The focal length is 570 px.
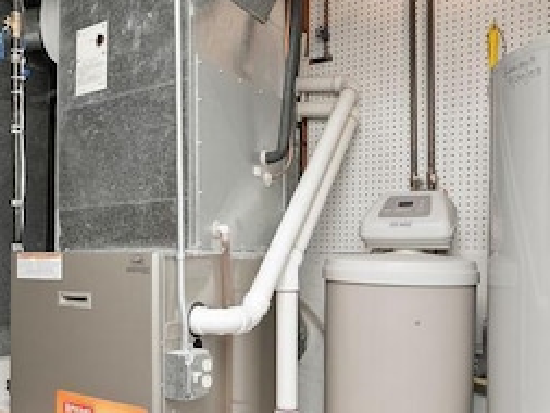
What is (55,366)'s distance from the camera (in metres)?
1.57

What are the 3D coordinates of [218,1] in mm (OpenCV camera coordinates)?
(-193, -630, 1821)

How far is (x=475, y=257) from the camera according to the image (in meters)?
2.34

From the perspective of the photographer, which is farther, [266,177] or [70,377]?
[266,177]

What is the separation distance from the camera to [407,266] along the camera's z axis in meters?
1.83

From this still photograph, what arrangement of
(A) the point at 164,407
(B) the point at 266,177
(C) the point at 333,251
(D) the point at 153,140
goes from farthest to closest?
(C) the point at 333,251 > (B) the point at 266,177 > (D) the point at 153,140 > (A) the point at 164,407

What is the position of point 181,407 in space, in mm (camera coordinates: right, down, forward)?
(-261, 552, 1481)

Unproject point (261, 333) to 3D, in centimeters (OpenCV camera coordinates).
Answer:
(-6, 44, 193)

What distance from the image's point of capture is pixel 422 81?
8.07 ft

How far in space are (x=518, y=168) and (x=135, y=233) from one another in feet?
3.53

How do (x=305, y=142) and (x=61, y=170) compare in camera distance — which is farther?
(x=305, y=142)

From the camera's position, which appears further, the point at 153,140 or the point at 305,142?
the point at 305,142

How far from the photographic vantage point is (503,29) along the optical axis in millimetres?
2364

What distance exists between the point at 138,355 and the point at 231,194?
628 millimetres

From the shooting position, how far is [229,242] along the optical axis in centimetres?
174

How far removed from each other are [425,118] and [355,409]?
1199 mm

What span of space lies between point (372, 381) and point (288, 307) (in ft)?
1.27

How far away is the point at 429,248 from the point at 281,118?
0.69 metres

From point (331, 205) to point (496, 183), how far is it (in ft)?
3.00

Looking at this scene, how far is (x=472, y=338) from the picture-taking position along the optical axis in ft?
6.39

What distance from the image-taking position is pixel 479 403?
226 cm

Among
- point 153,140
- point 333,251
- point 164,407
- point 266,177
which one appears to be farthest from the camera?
point 333,251

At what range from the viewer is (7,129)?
8.35ft
